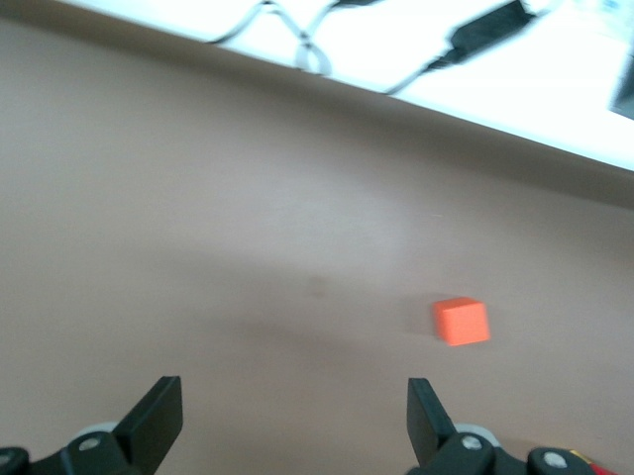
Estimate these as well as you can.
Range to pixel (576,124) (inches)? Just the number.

20.7

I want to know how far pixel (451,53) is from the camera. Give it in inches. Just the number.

20.3

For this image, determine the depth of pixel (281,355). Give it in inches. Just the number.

20.9

